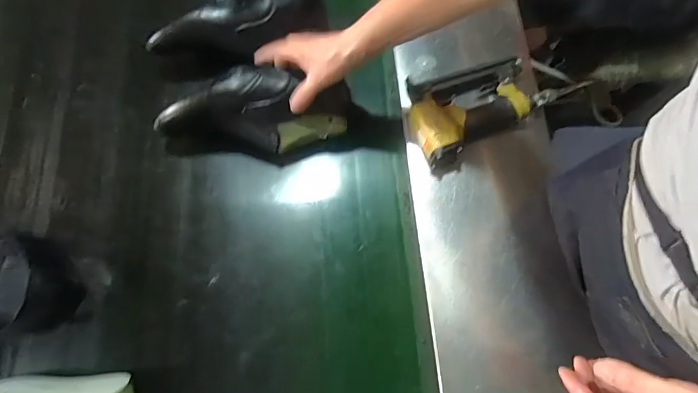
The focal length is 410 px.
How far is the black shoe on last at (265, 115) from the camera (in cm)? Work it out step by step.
Opposite edges: (161, 112), (349, 112)
Actual span ≈ 27.7 cm
Span in pixels = 349 - 161 = 188 px
Depth = focal length * actual span / span in pixels = 410 * 27.7 / 188 = 60.4 cm
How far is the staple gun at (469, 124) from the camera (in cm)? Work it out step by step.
Opposite edges: (408, 130), (531, 104)
Actual span ≈ 19.1 cm
Span in pixels = sqrt((531 - 408)^2 + (130 - 104)^2) = 126 px
Depth = focal length * actual span / span in pixels = 410 * 19.1 / 126 = 62.2 cm
